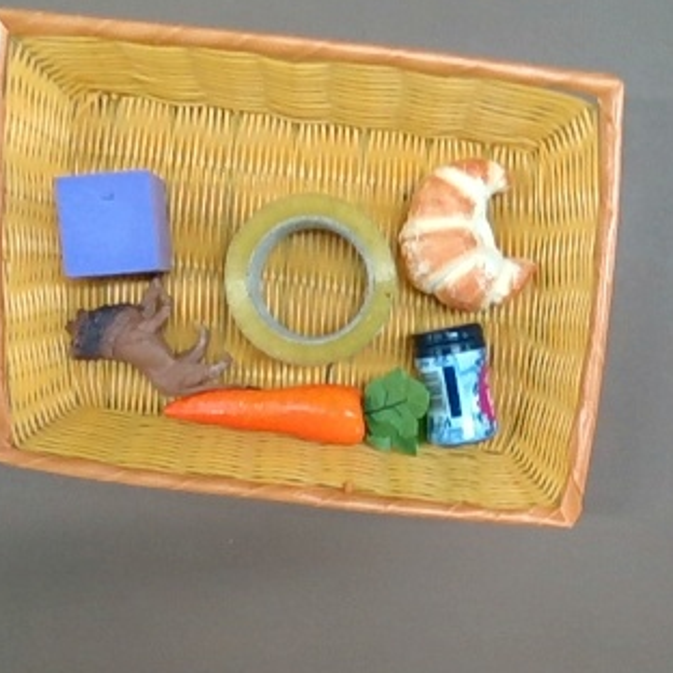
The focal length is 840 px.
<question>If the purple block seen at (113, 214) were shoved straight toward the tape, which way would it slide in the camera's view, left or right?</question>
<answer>right</answer>
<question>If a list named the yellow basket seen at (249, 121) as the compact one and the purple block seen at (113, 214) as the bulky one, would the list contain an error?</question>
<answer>yes</answer>
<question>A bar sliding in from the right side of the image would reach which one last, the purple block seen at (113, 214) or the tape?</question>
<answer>the purple block</answer>
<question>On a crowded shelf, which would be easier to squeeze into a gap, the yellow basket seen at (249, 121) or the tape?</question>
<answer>the tape</answer>
